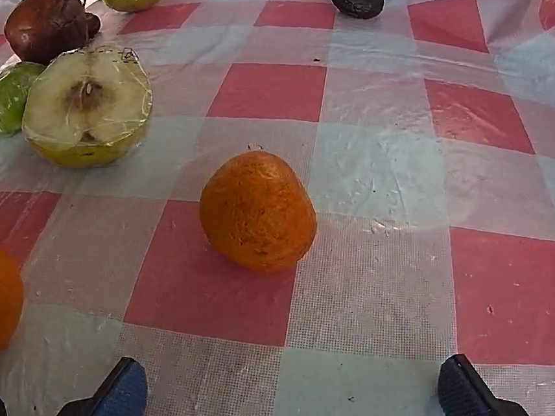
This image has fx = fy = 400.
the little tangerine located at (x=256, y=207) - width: 3.3 centimeters.
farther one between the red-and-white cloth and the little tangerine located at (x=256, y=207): The red-and-white cloth.
